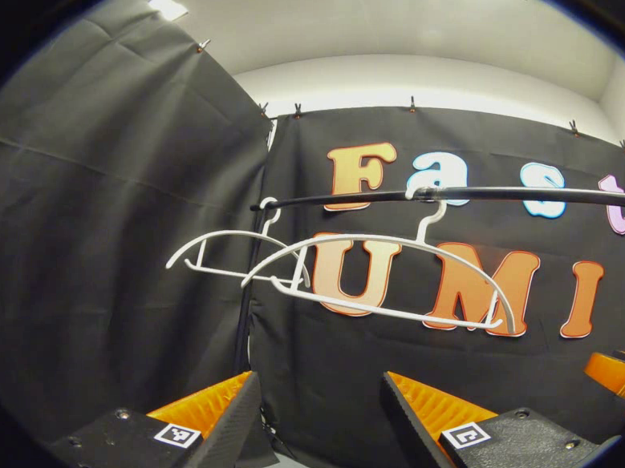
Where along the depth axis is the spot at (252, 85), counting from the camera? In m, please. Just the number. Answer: 2.176
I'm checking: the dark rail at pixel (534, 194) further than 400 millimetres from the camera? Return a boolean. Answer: false
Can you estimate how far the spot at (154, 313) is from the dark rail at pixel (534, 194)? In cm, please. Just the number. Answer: 86.2
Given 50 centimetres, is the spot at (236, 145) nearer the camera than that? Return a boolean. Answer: false
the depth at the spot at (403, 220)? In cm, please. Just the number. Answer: 82.2
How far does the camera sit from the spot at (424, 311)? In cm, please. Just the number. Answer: 71.0
